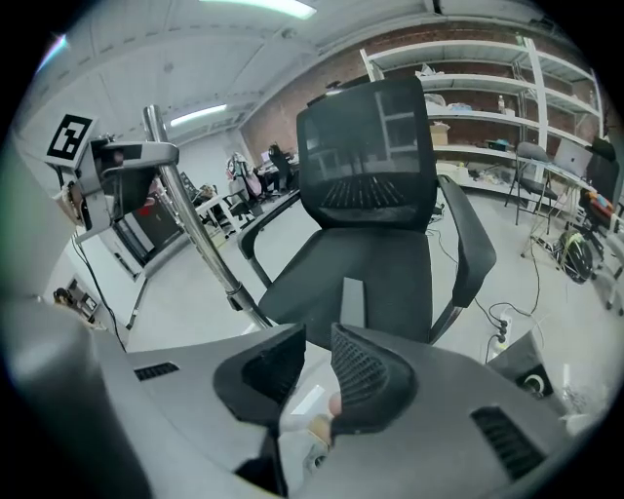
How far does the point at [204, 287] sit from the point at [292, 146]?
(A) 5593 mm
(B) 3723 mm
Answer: (B)
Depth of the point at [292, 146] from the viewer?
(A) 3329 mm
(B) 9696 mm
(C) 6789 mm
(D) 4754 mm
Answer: (A)
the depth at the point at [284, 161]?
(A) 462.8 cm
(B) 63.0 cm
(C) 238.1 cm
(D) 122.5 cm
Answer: (C)
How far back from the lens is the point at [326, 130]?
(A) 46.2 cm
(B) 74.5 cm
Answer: (A)
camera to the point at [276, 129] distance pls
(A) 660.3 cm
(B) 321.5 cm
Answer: (B)
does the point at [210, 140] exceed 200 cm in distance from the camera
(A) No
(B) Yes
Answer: (B)
